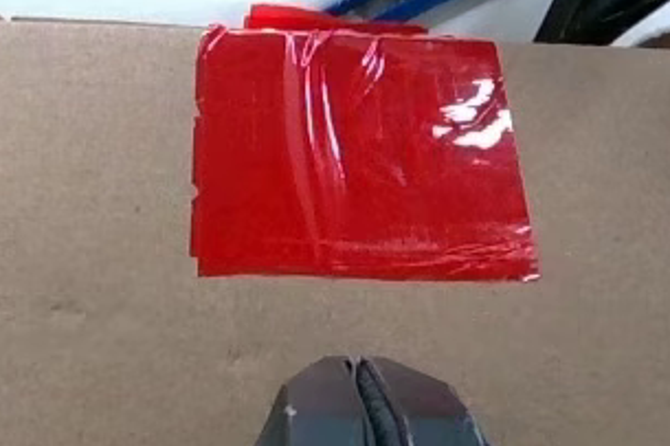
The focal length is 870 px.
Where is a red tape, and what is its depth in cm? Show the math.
Location: (352, 150)
Edges: (193, 151), (516, 157)
Apparent size = √((516 − 193)² + (157 − 151)²) = 323 px
Real size ≈ 4.7 cm
Depth = focal length × real size ÷ apparent size = 870 × 4.7 ÷ 323 = 12.7 cm
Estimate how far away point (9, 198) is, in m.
0.12
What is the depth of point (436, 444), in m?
0.07
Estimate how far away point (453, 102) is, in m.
0.13
